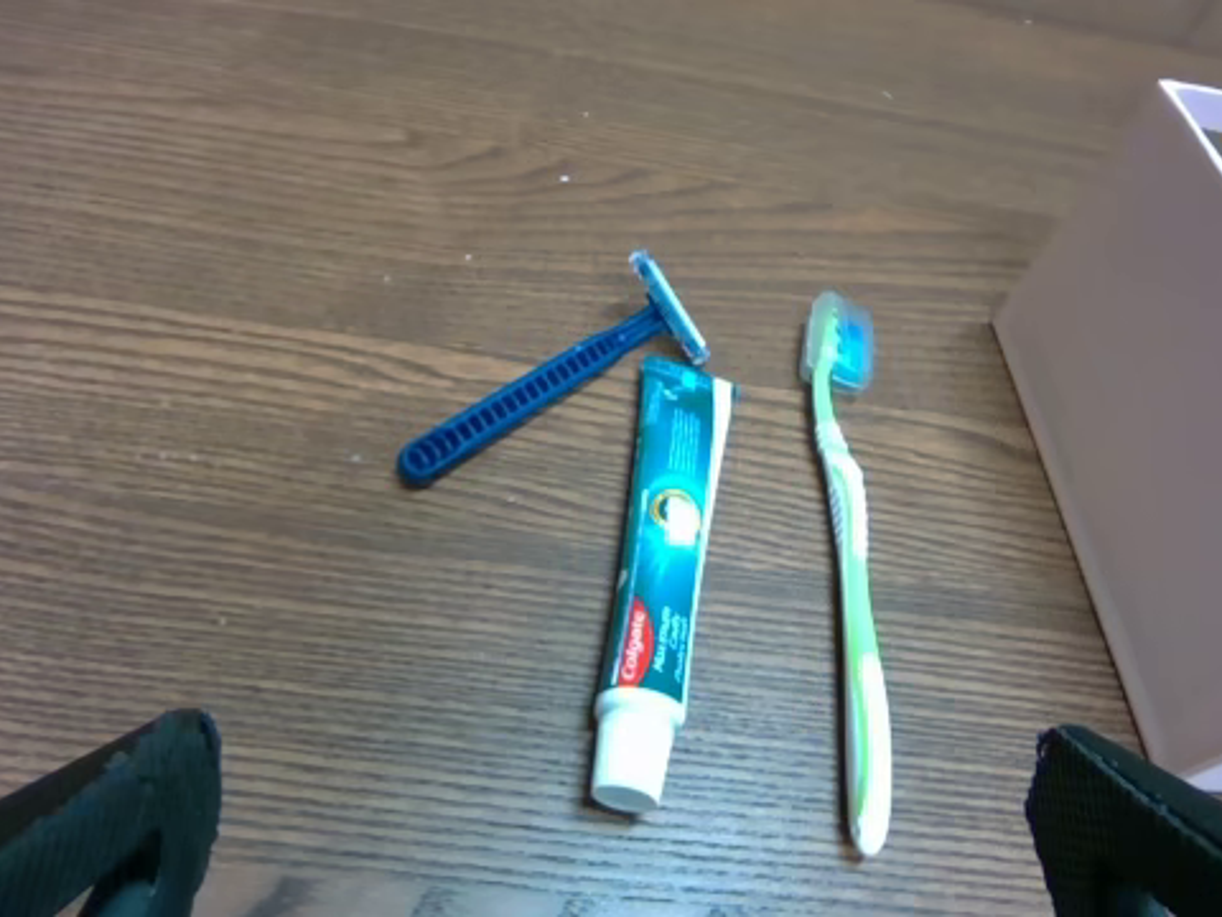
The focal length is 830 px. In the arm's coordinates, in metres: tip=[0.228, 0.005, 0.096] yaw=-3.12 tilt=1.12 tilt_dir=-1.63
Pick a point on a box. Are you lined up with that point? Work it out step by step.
Box: pixel (1220, 317)
Where the gripper would land, going straight down: below the image
Offset right in the image ≈ 0.166 m
Offset up in the image ≈ 0.136 m
Image right, in the arm's axes = (cos(yaw), sin(yaw)) = (cos(-3.12), sin(-3.12)) = (-1.000, -0.022)
Image up, in the arm's axes = (-sin(yaw), cos(yaw)) = (0.022, -1.000)
Move = offset right * image right + offset up * image up = 0.166 * (-1.000, -0.022) + 0.136 * (0.022, -1.000) = (-0.163, -0.140) m
Target = tip + move = (0.228, 0.005) + (-0.163, -0.140) = (0.065, -0.135) m
Distance to move = sqrt((-0.163)^2 + (-0.140)^2) = 0.215 m
Lined up (within 0.02 m)? 0.215 >= 0.02, so no
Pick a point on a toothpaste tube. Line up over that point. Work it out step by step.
Toothpaste tube: pixel (683, 393)
Where the gripper would land, going straight down: below the image
Offset right in the image ≈ 0.033 m
Offset up in the image ≈ 0.149 m
Image right, in the arm's axes = (cos(yaw), sin(yaw)) = (cos(-3.12), sin(-3.12)) = (-1.000, -0.022)
Image up, in the arm's axes = (-sin(yaw), cos(yaw)) = (0.022, -1.000)
Move = offset right * image right + offset up * image up = 0.033 * (-1.000, -0.022) + 0.149 * (0.022, -1.000) = (-0.030, -0.150) m
Target = tip + move = (0.228, 0.005) + (-0.030, -0.150) = (0.198, -0.145) m
Distance to move = sqrt((-0.030)^2 + (-0.150)^2) = 0.153 m
Already lined up (within 0.02 m)? 0.153 >= 0.02, so no
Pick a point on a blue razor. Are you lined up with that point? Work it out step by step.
Blue razor: pixel (507, 408)
Where the gripper would land, going straight down: below the image
Offset right in the image ≈ -0.022 m
Offset up in the image ≈ 0.140 m
Image right, in the arm's axes = (cos(yaw), sin(yaw)) = (cos(-3.12), sin(-3.12)) = (-1.000, -0.022)
Image up, in the arm's axes = (-sin(yaw), cos(yaw)) = (0.022, -1.000)
Move = offset right * image right + offset up * image up = -0.022 * (-1.000, -0.022) + 0.140 * (0.022, -1.000) = (0.025, -0.140) m
Target = tip + move = (0.228, 0.005) + (0.025, -0.140) = (0.253, -0.135) m
Distance to move = sqrt(0.025^2 + (-0.140)^2) = 0.142 m
Lined up (within 0.02 m)? 0.142 >= 0.02, so no
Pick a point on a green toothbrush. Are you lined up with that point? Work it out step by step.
Green toothbrush: pixel (836, 368)
Where the gripper would land, going straight down: below the image
Offset right in the image ≈ 0.091 m
Offset up in the image ≈ 0.178 m
Image right, in the arm's axes = (cos(yaw), sin(yaw)) = (cos(-3.12), sin(-3.12)) = (-1.000, -0.022)
Image up, in the arm's axes = (-sin(yaw), cos(yaw)) = (0.022, -1.000)
Move = offset right * image right + offset up * image up = 0.091 * (-1.000, -0.022) + 0.178 * (0.022, -1.000) = (-0.087, -0.180) m
Target = tip + move = (0.228, 0.005) + (-0.087, -0.180) = (0.141, -0.175) m
Distance to move = sqrt((-0.087)^2 + (-0.180)^2) = 0.200 m
Lined up (within 0.02 m)? 0.200 >= 0.02, so no
